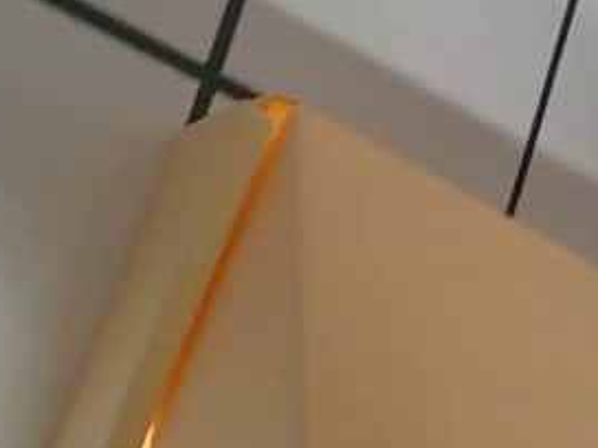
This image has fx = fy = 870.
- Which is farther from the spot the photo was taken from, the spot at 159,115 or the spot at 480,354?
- the spot at 159,115
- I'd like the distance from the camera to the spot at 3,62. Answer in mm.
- 158 mm
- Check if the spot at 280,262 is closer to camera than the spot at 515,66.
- yes
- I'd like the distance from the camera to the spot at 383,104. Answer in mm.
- 209 mm
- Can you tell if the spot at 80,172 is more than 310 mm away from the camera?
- no
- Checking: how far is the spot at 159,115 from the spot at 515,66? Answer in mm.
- 107 mm
